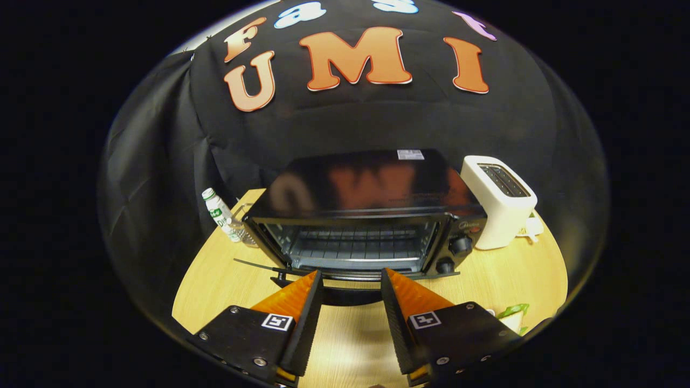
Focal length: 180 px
Between the wooden table @ (x=226, y=280) and the surface at (x=298, y=97), which is at greater depth?
surface at (x=298, y=97)
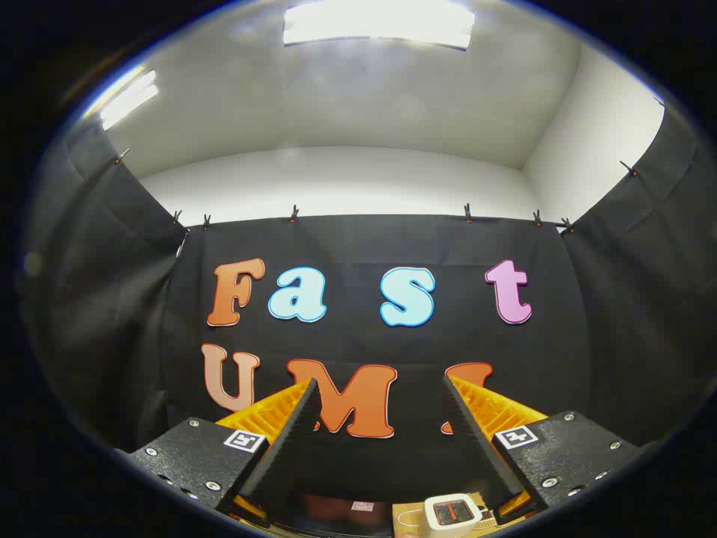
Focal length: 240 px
Between the surface at (x=195, y=300) and the surface at (x=309, y=331), which is at greater depth?
surface at (x=195, y=300)
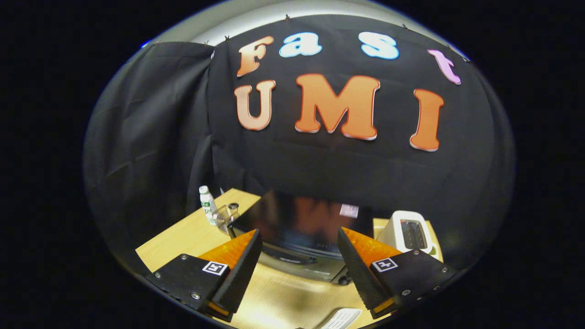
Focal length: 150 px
Between the glossy black toaster oven @ (x=301, y=224) and the green label @ (x=208, y=205), which is at greater depth?
green label
